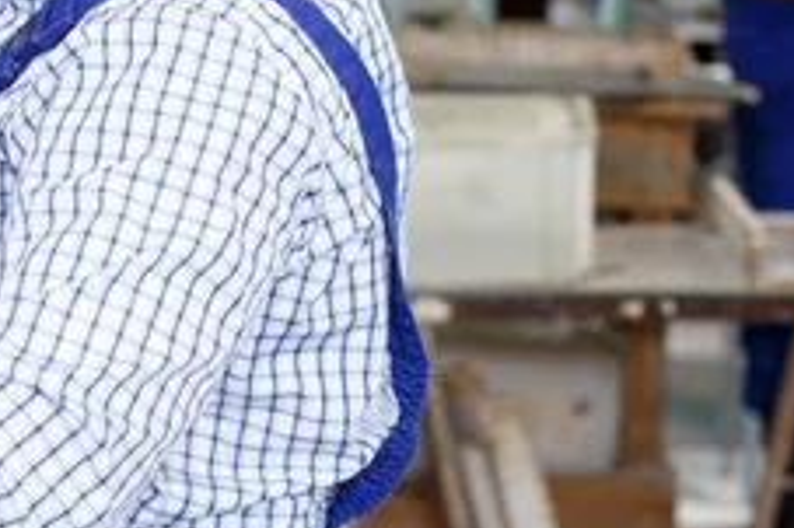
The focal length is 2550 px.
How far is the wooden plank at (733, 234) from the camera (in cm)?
359.5
